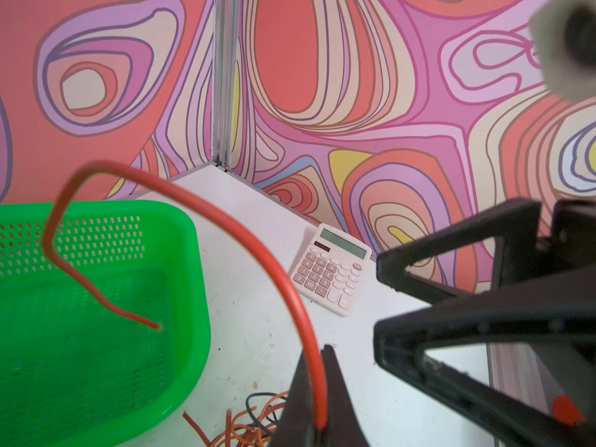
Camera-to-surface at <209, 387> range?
31.7 centimetres.
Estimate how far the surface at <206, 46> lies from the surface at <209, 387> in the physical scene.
57.8 centimetres.
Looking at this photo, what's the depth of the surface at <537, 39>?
8.7 centimetres.
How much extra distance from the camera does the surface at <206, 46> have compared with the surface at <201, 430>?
24.0 centimetres.
